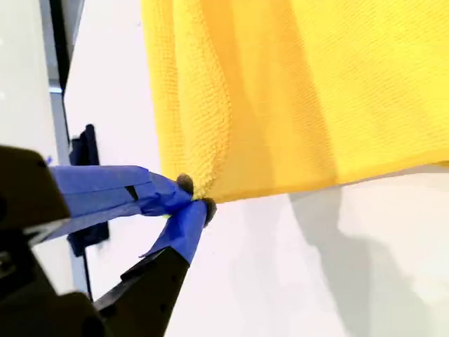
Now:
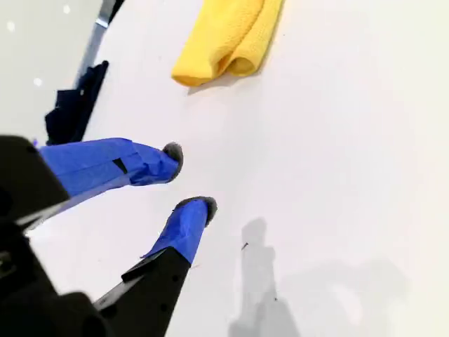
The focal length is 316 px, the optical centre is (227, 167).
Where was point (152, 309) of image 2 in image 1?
on the gripper
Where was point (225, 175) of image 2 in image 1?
out of view
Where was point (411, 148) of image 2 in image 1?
out of view
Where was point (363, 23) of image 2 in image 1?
out of view
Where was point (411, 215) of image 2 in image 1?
out of view
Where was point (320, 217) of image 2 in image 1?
out of view
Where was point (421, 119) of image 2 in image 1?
out of view
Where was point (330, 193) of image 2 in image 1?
out of view
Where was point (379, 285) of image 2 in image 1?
out of view
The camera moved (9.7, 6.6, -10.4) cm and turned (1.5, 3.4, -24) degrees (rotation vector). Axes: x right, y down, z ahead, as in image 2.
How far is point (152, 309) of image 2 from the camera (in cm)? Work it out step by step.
In image 1: it moves with the camera, so can't triangulate
Depth by eye ≈ 8.4 cm
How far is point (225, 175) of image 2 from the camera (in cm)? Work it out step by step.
In image 1: out of view, so can't triangulate
Depth by eye ≈ 23.1 cm
